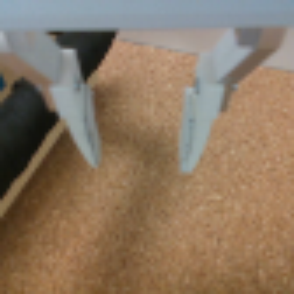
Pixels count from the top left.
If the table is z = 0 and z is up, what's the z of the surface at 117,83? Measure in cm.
Around 0.0 centimeters
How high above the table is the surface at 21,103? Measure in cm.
Around 16.1 centimeters
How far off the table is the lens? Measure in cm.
Around 30.1 centimeters
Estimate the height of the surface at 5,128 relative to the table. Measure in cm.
Around 16.1 centimeters
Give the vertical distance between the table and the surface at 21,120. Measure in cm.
Around 15.9 centimeters
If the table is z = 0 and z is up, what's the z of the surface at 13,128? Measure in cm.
Around 16.0 centimeters
